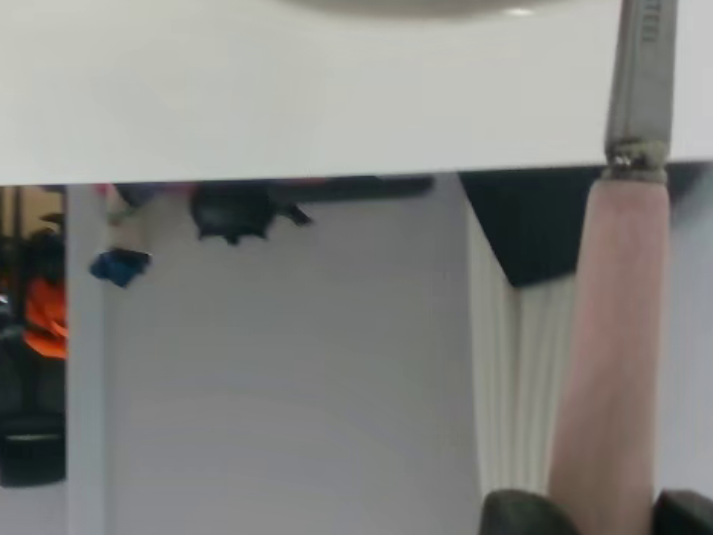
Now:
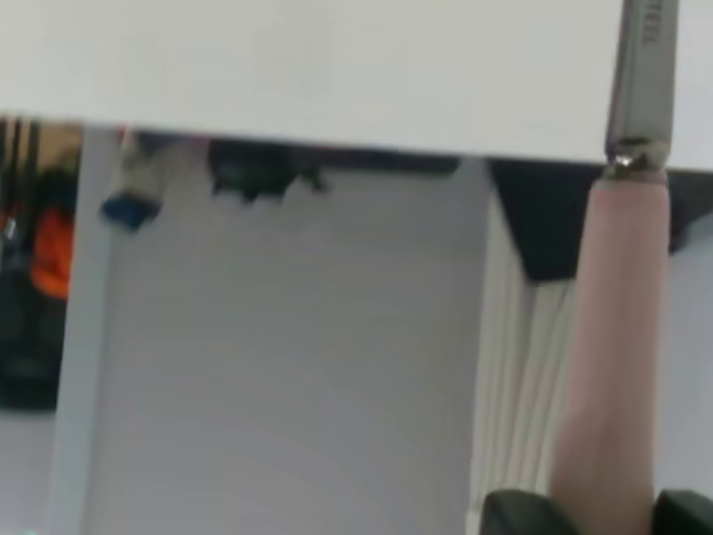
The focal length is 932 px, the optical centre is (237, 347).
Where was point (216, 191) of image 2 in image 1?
[201, 237]
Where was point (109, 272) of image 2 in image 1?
[105, 328]
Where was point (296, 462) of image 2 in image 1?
[310, 492]
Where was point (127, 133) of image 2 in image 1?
[110, 191]
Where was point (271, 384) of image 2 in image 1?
[276, 418]
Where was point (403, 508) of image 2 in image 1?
[421, 524]
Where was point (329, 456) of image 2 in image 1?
[341, 482]
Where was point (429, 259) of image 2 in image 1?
[415, 278]
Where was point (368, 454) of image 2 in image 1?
[380, 476]
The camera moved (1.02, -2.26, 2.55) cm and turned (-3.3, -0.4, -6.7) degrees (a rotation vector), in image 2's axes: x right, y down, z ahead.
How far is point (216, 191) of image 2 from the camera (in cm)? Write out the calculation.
In image 1: (201, 237)
Lens distortion: small
With the camera's turn undone = (201, 237) rotated by (3.3, 0.4, 6.7) degrees = (224, 179)
Parallax in y = 179 - 191 = -12 px
Pixels from centre = 179 - 347 = -168 px
Depth = (focal length × move down - pixels from centre × move ahead) / parallax = (932 × (-2.26) - (-168) × 2.55) / (-12) = (-2106.32 - (-428.4)) / (-12) = -1677.92 / (-12) = 139.8 cm
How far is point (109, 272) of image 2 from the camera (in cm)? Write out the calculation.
In image 1: (105, 328)
Lens distortion: small
With the camera's turn undone = (105, 328) rotated by (3.3, 0.4, 6.7) degrees = (117, 259)
Parallax in y = 259 - 272 = -13 px
Pixels from centre = 259 - 347 = -88 px
Depth = (focal length × move down - pixels from centre × move ahead) / parallax = (932 × (-2.26) - (-88) × 2.55) / (-13) = (-2106.32 - (-224.4)) / (-13) = -1881.92 / (-13) = 144.8 cm
